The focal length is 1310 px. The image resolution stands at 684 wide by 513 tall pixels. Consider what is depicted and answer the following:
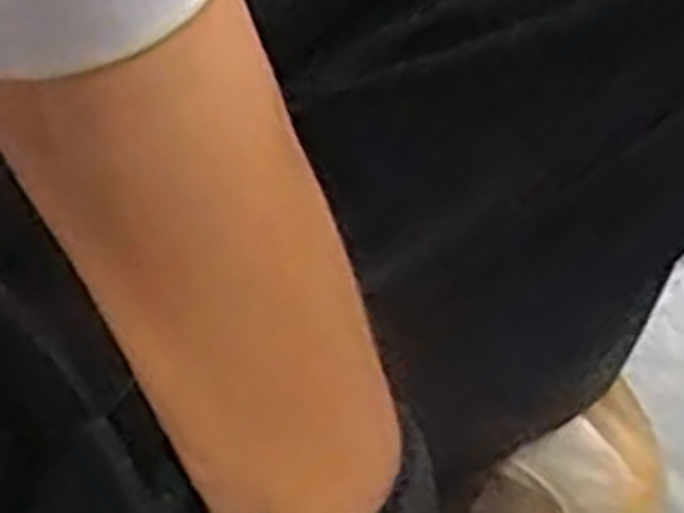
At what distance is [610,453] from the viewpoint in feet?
1.40

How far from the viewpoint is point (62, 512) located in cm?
42.7

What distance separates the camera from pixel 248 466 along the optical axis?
0.30m

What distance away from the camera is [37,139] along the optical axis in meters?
0.28

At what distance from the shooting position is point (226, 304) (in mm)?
282

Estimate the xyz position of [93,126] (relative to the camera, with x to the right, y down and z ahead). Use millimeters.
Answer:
(-51, -27, 276)

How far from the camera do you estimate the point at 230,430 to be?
29.7 centimetres

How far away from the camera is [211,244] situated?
0.28 m

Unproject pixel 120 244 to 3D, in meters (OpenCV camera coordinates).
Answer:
(-0.047, -0.002, 0.284)

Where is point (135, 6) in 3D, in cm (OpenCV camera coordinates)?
(-4.0, -4.8, 25.8)

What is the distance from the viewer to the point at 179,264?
27.9 centimetres

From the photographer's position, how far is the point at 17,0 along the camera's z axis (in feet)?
0.83
